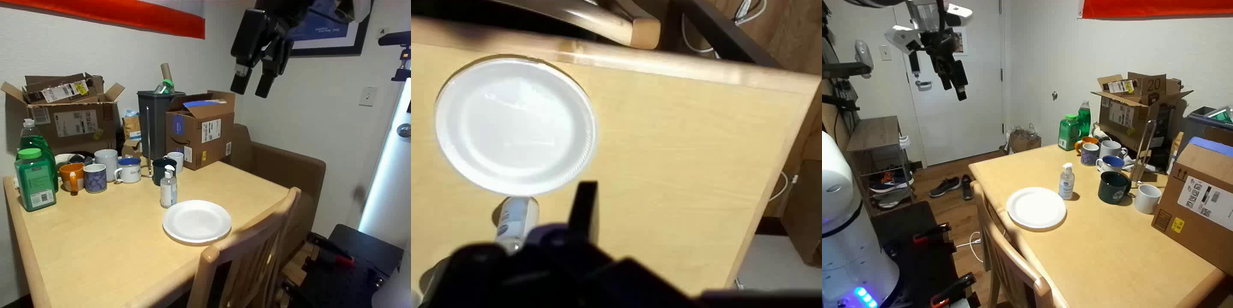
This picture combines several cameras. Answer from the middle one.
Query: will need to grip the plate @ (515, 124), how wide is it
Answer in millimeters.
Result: 222
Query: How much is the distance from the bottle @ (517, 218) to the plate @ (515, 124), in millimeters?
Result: 138
